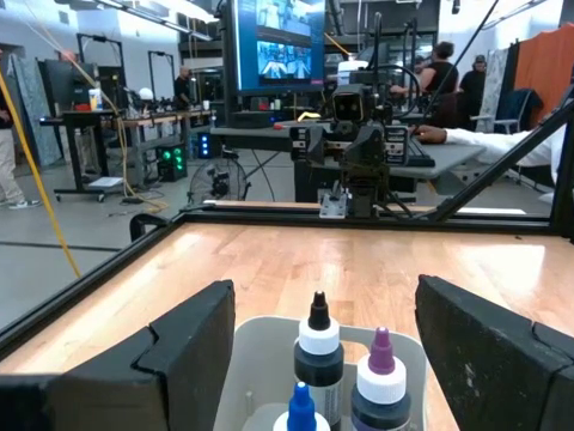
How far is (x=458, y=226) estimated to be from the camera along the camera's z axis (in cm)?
72.3

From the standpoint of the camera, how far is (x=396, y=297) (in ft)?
1.618

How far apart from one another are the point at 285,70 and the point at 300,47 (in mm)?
140

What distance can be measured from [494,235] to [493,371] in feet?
2.379

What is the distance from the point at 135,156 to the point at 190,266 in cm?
397.5

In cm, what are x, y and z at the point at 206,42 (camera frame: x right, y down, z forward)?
(-105.6, -225.4, 505.3)

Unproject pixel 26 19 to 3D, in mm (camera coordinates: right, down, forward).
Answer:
(-3035, -2279, 4483)

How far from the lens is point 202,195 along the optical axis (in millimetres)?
3469

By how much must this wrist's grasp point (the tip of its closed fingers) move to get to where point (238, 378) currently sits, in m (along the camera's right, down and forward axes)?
(-0.048, 0.108, 0.191)

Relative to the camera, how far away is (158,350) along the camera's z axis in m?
0.065

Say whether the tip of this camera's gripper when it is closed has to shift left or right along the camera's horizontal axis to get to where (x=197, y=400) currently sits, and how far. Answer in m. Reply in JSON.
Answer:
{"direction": "left", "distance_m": 0.027}

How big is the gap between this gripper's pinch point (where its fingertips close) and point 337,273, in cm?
46.6

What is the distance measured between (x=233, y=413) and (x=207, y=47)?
17.823 feet

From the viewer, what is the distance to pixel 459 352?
3.24 inches

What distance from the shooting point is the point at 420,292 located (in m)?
0.101

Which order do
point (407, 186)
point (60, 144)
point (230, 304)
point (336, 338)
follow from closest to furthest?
1. point (230, 304)
2. point (336, 338)
3. point (407, 186)
4. point (60, 144)

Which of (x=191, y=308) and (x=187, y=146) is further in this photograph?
(x=187, y=146)

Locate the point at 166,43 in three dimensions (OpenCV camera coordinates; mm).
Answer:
(-1601, -2281, 5142)

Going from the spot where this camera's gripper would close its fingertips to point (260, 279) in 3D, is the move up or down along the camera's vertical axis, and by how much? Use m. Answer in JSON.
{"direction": "down", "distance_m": 0.070}

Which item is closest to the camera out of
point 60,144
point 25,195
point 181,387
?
point 181,387

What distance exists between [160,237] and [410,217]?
47.7cm

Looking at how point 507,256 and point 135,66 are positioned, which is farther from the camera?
point 135,66

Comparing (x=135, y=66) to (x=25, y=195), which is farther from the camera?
(x=135, y=66)

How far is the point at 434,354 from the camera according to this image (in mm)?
92

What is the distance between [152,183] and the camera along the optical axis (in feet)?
14.657

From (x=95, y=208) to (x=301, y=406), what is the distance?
4.001 meters

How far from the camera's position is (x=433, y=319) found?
9.3 cm
